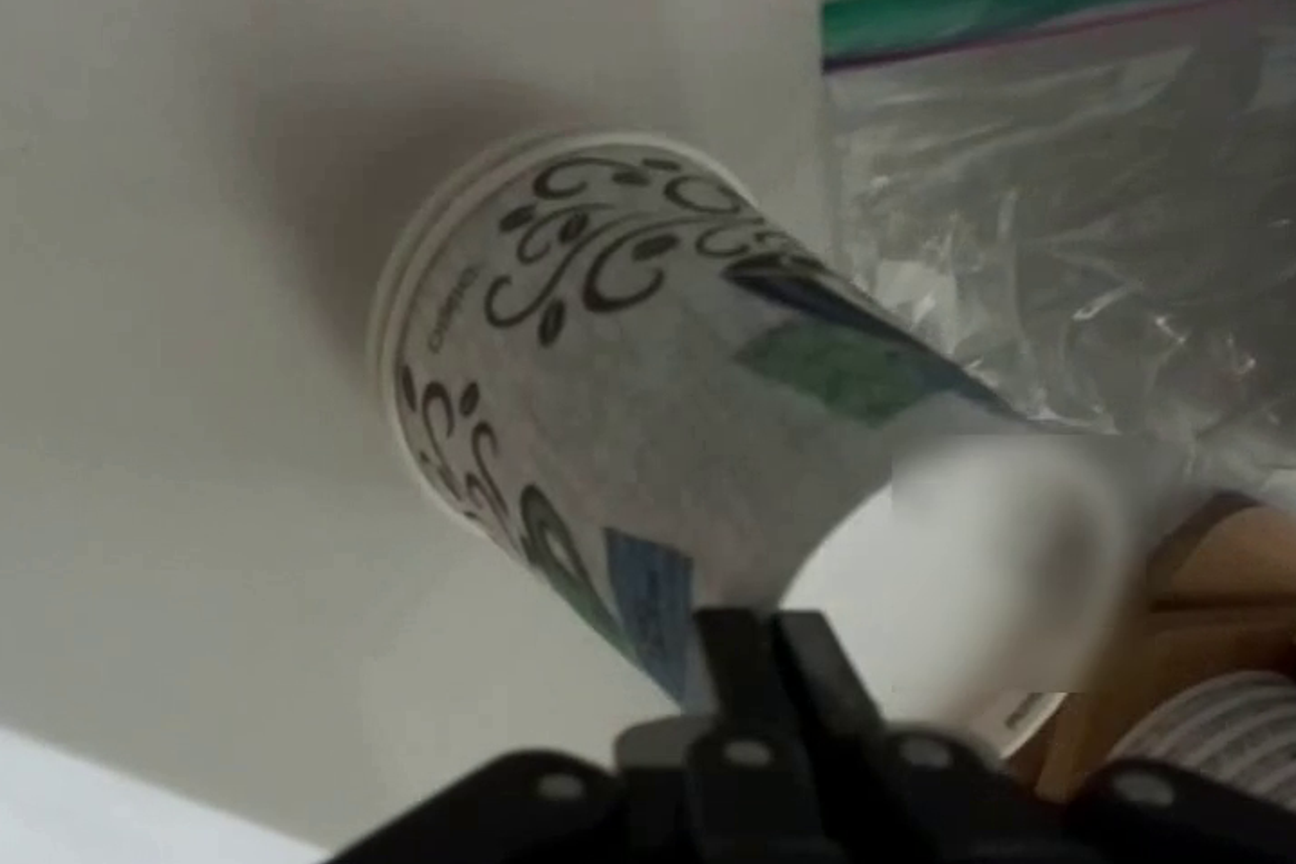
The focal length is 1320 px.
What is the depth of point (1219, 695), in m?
0.362
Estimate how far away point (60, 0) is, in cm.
24.0
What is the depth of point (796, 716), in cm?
14.0
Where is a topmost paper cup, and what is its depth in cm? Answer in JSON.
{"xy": [672, 413], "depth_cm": 18.3}
